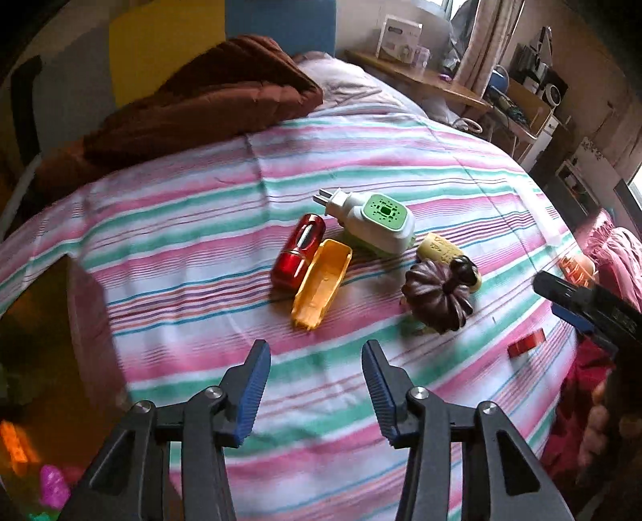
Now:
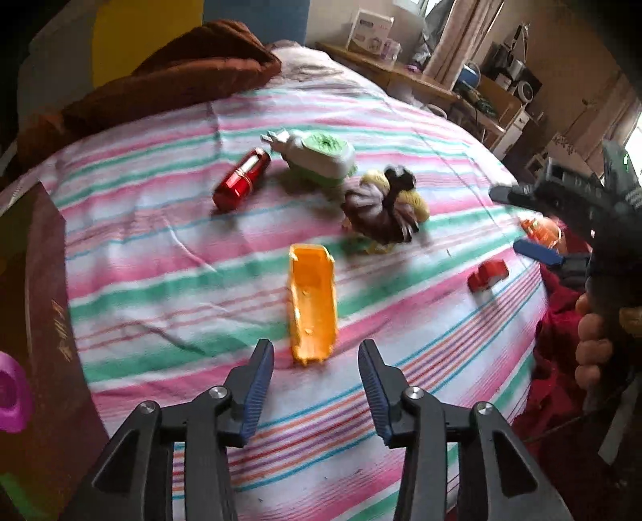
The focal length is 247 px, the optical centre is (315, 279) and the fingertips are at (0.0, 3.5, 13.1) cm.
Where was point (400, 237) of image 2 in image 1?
[456, 322]
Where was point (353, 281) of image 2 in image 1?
[409, 364]
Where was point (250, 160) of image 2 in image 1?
[305, 231]
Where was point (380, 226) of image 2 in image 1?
[439, 314]
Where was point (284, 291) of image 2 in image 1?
[348, 381]
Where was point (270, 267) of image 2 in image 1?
[335, 357]
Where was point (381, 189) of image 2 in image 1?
[440, 267]
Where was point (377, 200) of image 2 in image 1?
[438, 286]
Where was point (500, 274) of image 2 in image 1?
[538, 344]
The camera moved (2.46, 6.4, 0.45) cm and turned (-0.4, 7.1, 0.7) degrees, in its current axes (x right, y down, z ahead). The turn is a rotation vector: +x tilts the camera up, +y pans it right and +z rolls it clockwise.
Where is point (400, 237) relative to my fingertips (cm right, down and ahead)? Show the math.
Match in image 1: (456, 322)
Lens distortion: too large to triangulate
Depth ≈ 17.4 cm
Right of the camera ≈ 6.3 cm
Down from the camera ≈ -3.2 cm
From the fingertips = (right, down, depth) − fingertips = (6.3, -3.2, 17.4) − (0.0, 3.5, 13.1) = (6.3, -6.7, 4.3) cm
Would the fingertips close on that exact spot? no
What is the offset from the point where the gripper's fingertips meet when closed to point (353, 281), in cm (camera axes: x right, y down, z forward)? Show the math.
Match in image 1: (409, 364)
Lens distortion: too large to triangulate
Depth ≈ 17.9 cm
Right of the camera = (x − centre x) × depth ÷ focal length = (353 − 315) × 17.9 ÷ 247 = 2.8 cm
Down from the camera = (y − centre y) × depth ÷ focal length = (281 − 279) × 17.9 ÷ 247 = 0.1 cm
From the fingertips = (right, down, depth) − fingertips = (2.8, 0.1, 17.9) − (0.0, 3.5, 13.1) = (2.8, -3.4, 4.8) cm
Would the fingertips close on that exact spot? no
